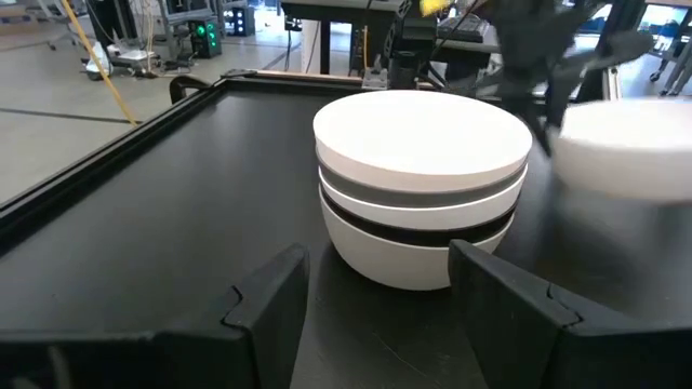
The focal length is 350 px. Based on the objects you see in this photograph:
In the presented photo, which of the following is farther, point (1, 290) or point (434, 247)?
point (1, 290)

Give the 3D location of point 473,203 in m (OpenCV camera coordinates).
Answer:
(0.074, 0.003, 0.208)

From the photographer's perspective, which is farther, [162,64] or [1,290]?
[162,64]

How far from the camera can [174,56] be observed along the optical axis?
4.70 metres

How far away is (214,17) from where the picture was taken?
5143 mm

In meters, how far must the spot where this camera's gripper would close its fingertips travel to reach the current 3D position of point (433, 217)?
0.11

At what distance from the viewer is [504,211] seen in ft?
0.73

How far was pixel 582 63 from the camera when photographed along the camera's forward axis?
0.33 meters

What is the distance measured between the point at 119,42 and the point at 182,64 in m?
0.82

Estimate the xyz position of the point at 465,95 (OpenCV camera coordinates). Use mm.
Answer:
(125, -109, 373)

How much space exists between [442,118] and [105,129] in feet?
10.89

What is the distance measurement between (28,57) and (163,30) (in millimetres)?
1804

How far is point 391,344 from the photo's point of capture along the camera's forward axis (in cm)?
23.8

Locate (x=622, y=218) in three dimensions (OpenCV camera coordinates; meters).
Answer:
(0.301, 0.023, 0.381)

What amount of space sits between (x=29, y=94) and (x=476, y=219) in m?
4.70

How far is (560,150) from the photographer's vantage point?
1.086 ft

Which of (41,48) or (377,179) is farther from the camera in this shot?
(41,48)

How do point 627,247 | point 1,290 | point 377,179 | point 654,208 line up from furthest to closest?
point 654,208 → point 627,247 → point 1,290 → point 377,179

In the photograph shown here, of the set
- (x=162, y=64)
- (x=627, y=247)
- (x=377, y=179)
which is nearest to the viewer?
(x=377, y=179)

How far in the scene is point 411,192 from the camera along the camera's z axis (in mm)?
206

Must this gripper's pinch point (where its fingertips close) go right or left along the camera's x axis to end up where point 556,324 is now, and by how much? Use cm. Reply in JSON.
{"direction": "right", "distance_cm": 2.5}

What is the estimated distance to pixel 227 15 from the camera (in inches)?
220.44

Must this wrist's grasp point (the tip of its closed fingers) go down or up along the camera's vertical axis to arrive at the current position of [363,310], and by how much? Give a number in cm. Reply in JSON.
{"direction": "down", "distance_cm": 6.5}

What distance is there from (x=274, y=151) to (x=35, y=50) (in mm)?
6649

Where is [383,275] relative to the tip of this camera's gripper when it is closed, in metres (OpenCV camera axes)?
(0.015, 0.038, 0.149)

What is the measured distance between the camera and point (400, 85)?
69.9 cm

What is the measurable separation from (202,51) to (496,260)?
227.13 inches
